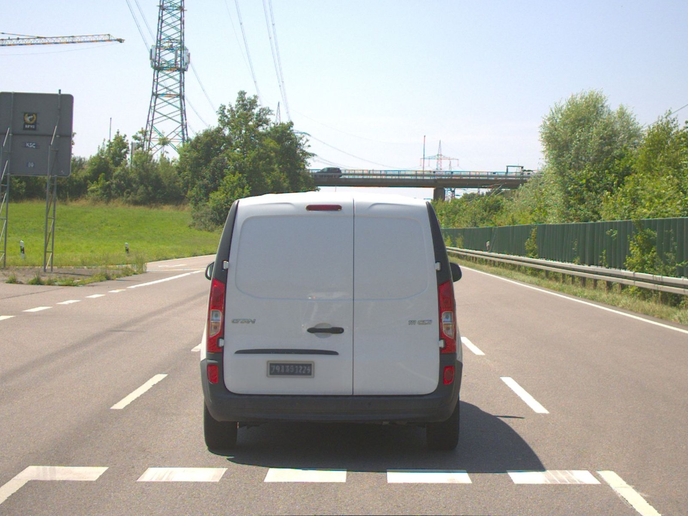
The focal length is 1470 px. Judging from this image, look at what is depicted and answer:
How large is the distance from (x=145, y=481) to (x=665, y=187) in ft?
125

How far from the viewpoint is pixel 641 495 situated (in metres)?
8.56

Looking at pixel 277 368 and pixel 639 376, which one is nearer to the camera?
pixel 277 368

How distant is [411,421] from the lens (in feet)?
30.8

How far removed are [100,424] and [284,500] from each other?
11.4ft

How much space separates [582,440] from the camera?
1091cm

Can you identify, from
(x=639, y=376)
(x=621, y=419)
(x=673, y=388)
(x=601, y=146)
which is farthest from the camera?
(x=601, y=146)

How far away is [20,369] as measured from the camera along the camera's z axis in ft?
51.9

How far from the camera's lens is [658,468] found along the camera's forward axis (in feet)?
31.6

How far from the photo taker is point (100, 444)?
34.1 ft

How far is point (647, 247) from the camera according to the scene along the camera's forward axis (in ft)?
108

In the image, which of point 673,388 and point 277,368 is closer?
point 277,368

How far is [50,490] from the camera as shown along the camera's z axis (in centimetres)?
871

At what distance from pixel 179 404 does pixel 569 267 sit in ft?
110

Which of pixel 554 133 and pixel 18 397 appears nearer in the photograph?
pixel 18 397

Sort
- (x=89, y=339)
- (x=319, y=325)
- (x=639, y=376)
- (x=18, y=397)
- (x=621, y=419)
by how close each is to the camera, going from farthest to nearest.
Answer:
(x=89, y=339) → (x=639, y=376) → (x=18, y=397) → (x=621, y=419) → (x=319, y=325)

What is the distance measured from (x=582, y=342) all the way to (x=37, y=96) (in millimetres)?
28721

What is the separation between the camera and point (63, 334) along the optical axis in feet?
68.4

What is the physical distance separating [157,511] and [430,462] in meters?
2.28

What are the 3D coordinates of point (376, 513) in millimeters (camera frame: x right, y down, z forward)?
(173, 1376, 8000)

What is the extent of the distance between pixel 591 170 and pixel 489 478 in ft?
166

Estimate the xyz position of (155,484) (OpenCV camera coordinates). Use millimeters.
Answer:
(-1127, 1351, 8851)

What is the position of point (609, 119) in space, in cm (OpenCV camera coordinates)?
(1080, -559, 5959)
